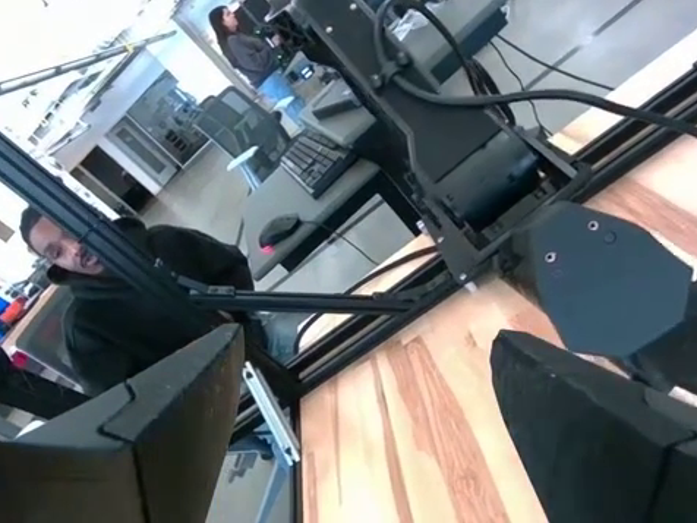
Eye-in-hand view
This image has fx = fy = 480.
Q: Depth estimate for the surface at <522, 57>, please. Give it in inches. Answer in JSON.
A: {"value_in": 120.0}
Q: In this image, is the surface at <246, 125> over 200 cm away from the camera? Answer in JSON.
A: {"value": true}
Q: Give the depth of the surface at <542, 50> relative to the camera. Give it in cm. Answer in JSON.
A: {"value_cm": 292.4}
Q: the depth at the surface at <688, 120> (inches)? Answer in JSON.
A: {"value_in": 22.6}
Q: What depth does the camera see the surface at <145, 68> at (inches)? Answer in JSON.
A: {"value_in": 163.1}
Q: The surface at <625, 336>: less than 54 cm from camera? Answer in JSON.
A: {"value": true}
